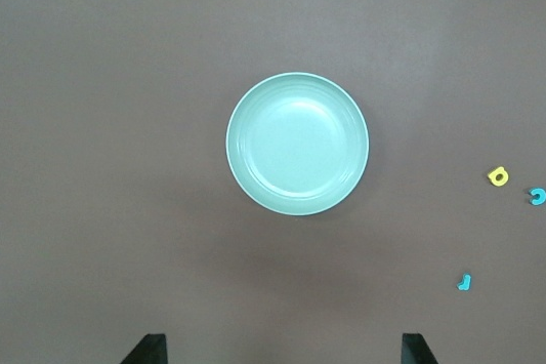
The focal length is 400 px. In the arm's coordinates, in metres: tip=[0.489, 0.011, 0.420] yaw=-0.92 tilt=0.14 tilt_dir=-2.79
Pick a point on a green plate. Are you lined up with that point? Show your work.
Green plate: at (297, 140)
Going straight down, the gripper lands at: (315, 170)
Offset right in the picture: about -0.025 m
Offset up in the picture: about 0.043 m
Picture right, in the arm's axes = (cos(yaw), sin(yaw)) = (cos(-0.92), sin(-0.92)) = (0.606, -0.796)
Picture up, in the arm's axes = (-sin(yaw), cos(yaw)) = (0.796, 0.606)
Move = offset right * picture right + offset up * picture up = -0.025 * (0.606, -0.796) + 0.043 * (0.796, 0.606) = (0.019, 0.046) m
Target = tip + move = (0.489, 0.011) + (0.019, 0.046) = (0.508, 0.057) m
Distance to move = sqrt(0.019^2 + 0.046^2) = 0.050 m
Lined up (within 0.02 m)? 0.050 >= 0.02, so no
